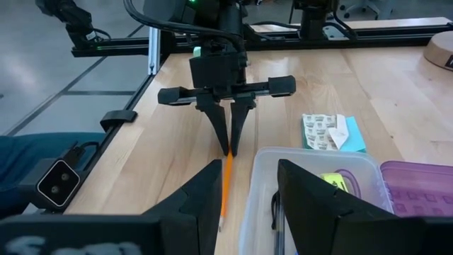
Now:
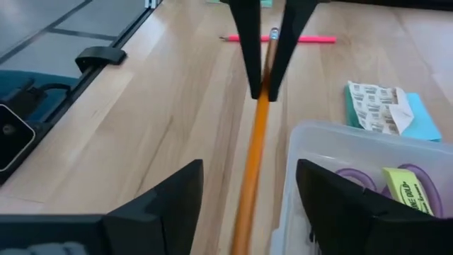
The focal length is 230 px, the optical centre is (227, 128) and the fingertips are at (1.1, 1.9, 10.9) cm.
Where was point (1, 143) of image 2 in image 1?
[60, 186]
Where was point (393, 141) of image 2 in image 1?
[331, 154]
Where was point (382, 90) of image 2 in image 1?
[328, 117]
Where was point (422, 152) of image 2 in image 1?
[351, 160]
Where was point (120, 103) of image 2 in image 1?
[135, 151]
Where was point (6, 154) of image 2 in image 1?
[63, 194]
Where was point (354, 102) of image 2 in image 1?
[305, 129]
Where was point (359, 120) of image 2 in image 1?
[308, 142]
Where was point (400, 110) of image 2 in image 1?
[338, 131]
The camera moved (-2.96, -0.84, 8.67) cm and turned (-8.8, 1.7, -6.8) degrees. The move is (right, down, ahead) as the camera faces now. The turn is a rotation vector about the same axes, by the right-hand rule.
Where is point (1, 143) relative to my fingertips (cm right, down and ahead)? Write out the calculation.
Match in image 1: (60, 186)
Lens distortion: small
Without the rotation = (60, 186) rotated by (8.8, -1.7, 6.8) degrees = (49, 130)
Disparity in x = 49 - 1 = 48 px
Pixels from centre = 49 - 227 = -178 px
Depth = (focal length · move right - pixels from centre · move ahead) / disparity = (230 · (-2.96) - (-178) · 8.67) / 48 = (-680.8 - (-1543.26)) / 48 = 862.46 / 48 = 18.0 cm
Right of the camera ≈ -17.9 cm
Down from the camera ≈ 1.2 cm
From the fingertips = (right, down, depth) - fingertips = (-17.9, 1.2, 18.0) - (1.1, 1.9, 10.9) = (-19.0, -0.7, 7.1) cm
If I closed now, would that point be between the fingertips? no
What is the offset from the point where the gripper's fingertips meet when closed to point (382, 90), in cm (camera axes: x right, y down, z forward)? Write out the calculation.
Match in image 1: (328, 117)
Lens distortion: small
Without the rotation = (328, 117) rotated by (8.8, -1.7, 6.8) degrees = (324, 93)
Disparity in x = 324 - 382 = -58 px
Pixels from centre = 324 - 227 = 97 px
Depth = (focal length · move right - pixels from centre · move ahead) / disparity = (230 · (-2.96) - 97 · 8.67) / (-58) = (-680.8 - 840.99) / (-58) = -1521.79 / (-58) = 26.2 cm
Right of the camera ≈ 17.9 cm
Down from the camera ≈ -4.4 cm
From the fingertips = (right, down, depth) - fingertips = (17.9, -4.4, 26.2) - (1.1, 1.9, 10.9) = (16.8, -6.3, 15.3) cm
If I closed now, would that point be between the fingertips? no
